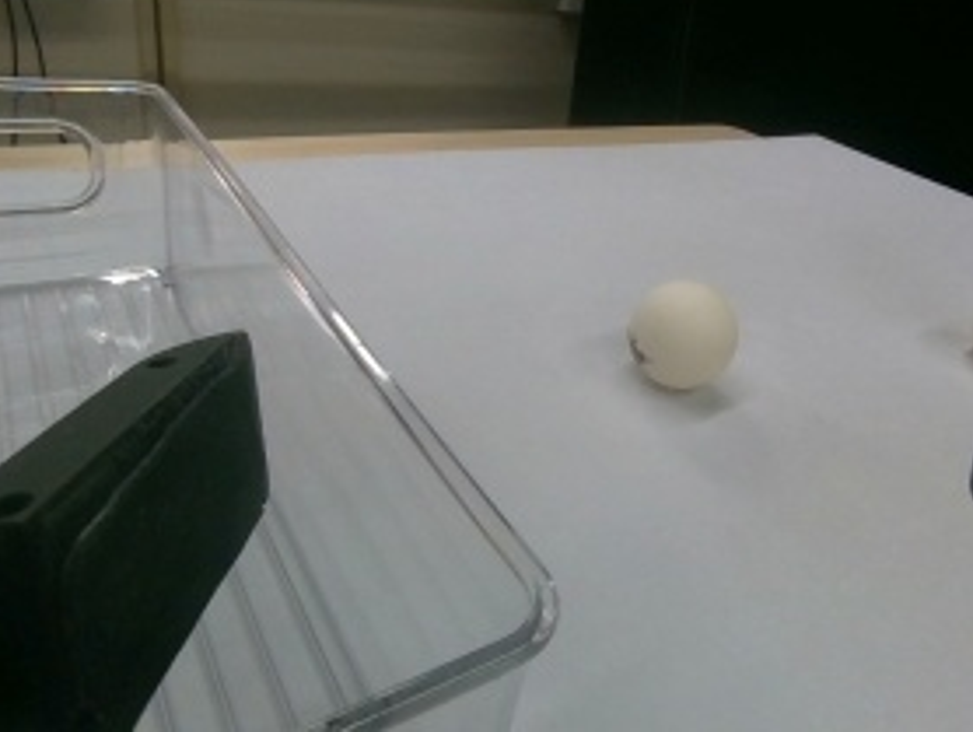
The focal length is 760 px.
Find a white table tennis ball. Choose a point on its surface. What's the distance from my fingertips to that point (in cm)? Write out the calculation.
Where the fingertips would meet: pixel (607, 362), depth ≈ 11.4 cm
White table tennis ball: pixel (684, 320), depth ≈ 26.5 cm
Forward = object depth - fingertip depth = 26.5 - 11.4 = 15.1 cm
Right of the fingertips ≈ 4.0 cm
Down from the fingertips ≈ -0.5 cm
Total distance = √(forward² + right² + down²) = √(15.1² + 4.0² + (-0.5)²) = 15.6 cm
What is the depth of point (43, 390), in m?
0.228
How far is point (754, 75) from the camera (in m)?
1.313
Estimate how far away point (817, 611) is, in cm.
20.2
